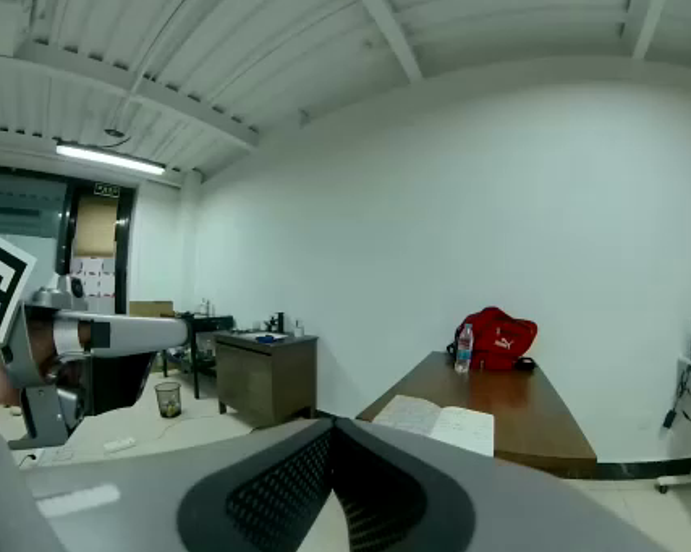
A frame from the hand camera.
**Question:** Is pixel [308, 361] out past 1 metre from the camera?
**Answer:** Yes

**Question:** If I'm looking through this camera, how far away is the notebook at [442, 418]? In metres, please.
**Answer:** Approx. 0.6 metres

**Question:** Compared with pixel [355, 188], is pixel [183, 167] closer to the camera?
**Answer:** No

**Question:** What's the range from the camera to pixel [360, 376]? In metres, please.
**Answer:** Approx. 1.6 metres

**Question:** Could you figure out which of pixel [130, 165] and pixel [419, 332] is farther away?
**Answer:** Pixel [130, 165]

**Question:** Pixel [130, 165] to the notebook at [442, 418], how far? In metres, please.
**Answer:** Approx. 3.5 metres

**Question:** From this vantage point, how far off is pixel [151, 254]? In metres, please.
**Answer:** Approx. 2.8 metres

